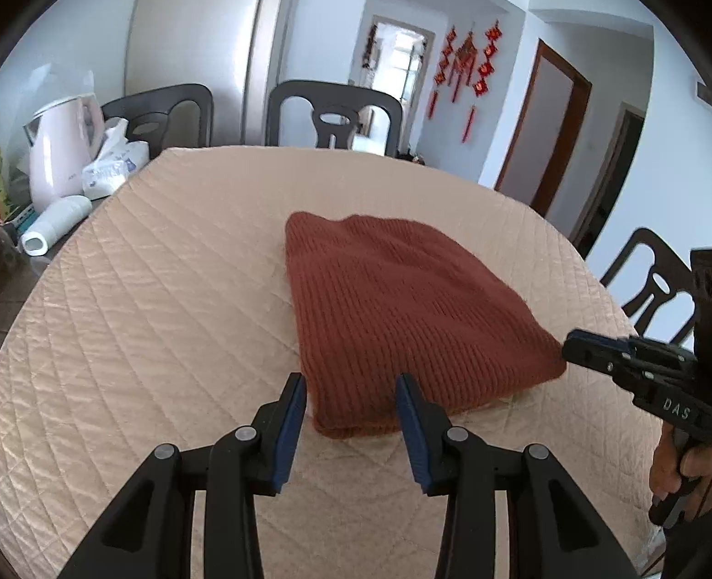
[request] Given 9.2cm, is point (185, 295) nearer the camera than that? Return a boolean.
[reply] false
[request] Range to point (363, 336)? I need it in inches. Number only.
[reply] 6
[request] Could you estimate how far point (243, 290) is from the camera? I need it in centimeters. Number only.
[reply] 21
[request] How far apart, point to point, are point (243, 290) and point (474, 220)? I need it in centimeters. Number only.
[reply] 37
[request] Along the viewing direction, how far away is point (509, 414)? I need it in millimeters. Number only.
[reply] 165
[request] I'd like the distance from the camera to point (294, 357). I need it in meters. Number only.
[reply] 0.17
